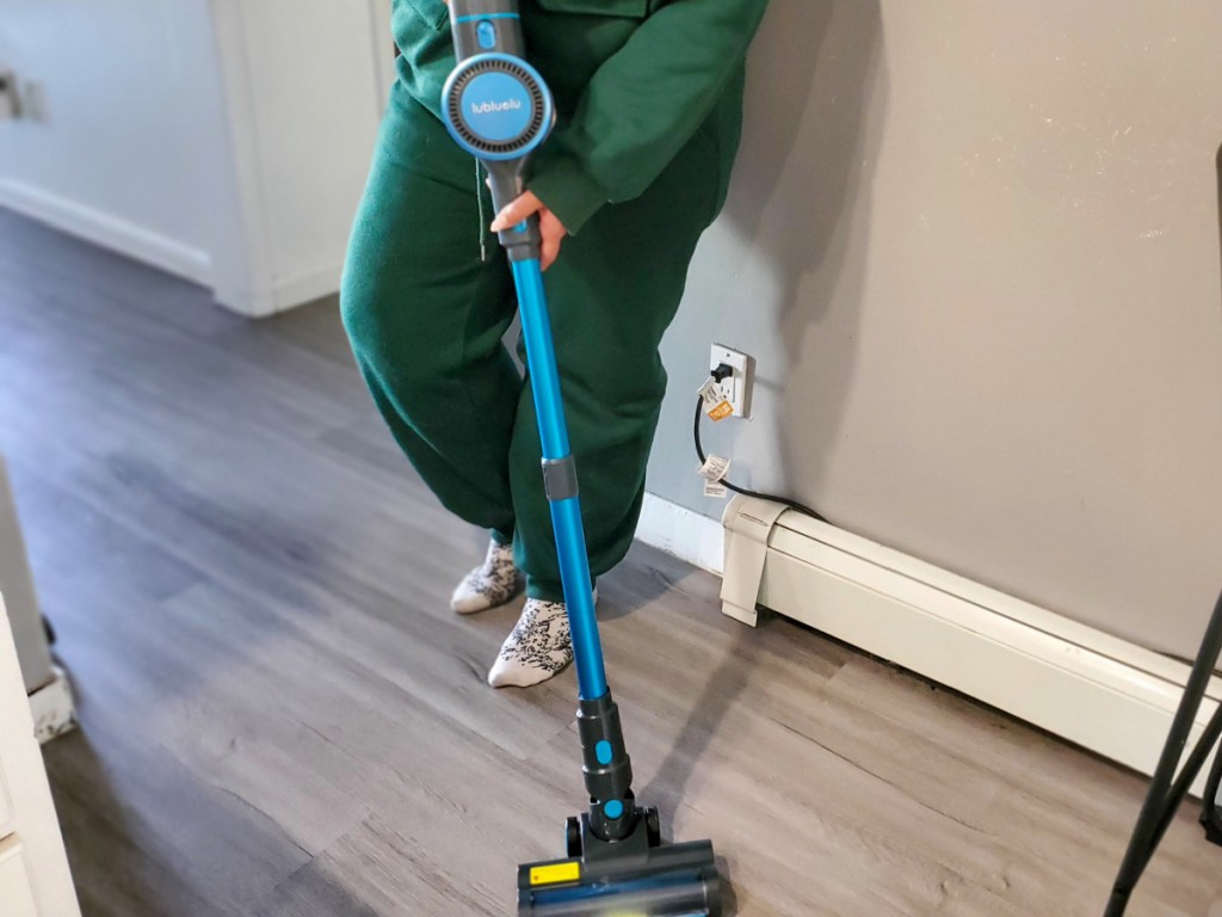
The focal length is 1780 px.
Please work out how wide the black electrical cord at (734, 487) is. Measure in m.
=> 0.01 meters
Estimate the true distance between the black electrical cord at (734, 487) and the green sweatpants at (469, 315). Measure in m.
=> 0.56 meters
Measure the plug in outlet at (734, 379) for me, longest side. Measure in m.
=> 0.12 meters
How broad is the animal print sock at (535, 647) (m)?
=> 0.09 meters
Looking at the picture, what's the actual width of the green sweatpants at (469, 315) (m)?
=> 0.46 meters
